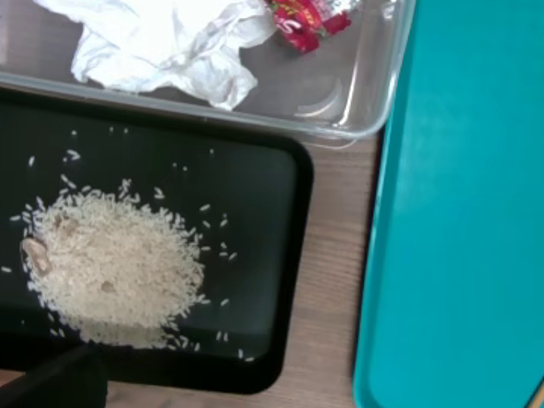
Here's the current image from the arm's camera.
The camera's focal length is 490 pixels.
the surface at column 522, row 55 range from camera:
364 mm.
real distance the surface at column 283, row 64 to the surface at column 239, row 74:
40 mm.
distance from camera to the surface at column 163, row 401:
402 mm.
